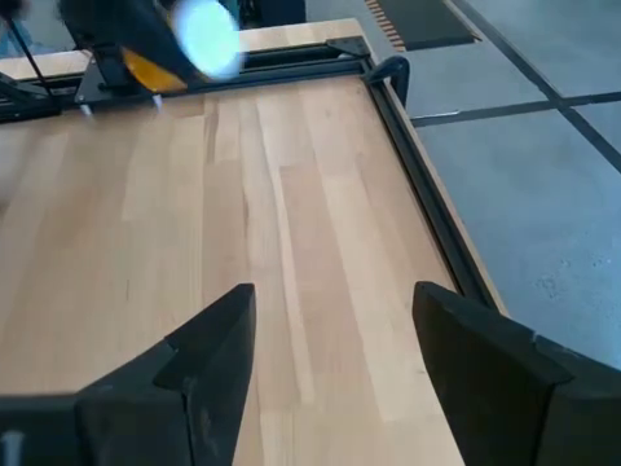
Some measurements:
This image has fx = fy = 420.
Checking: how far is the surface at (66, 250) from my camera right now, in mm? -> approximately 443mm
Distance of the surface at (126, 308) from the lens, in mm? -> approximately 396mm
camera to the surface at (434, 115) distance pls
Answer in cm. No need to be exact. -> approximately 193cm
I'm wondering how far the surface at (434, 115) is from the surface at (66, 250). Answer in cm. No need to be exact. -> approximately 179cm
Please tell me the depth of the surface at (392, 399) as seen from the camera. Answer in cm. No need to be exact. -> approximately 33cm
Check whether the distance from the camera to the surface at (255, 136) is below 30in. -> yes
